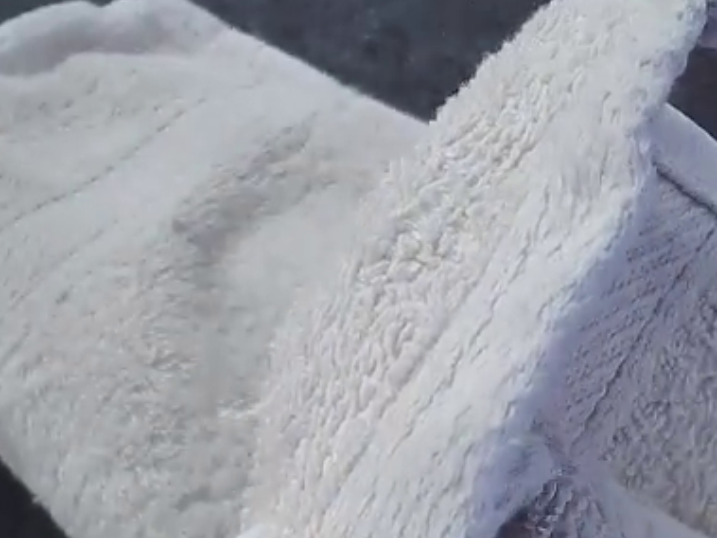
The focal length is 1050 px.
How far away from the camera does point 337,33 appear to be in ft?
0.885

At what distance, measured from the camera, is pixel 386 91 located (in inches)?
10.00

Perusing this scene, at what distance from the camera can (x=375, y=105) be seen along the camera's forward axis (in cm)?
23.1

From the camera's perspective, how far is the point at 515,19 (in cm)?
25.3

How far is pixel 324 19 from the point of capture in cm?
27.4

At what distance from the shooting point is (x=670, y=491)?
0.173 meters
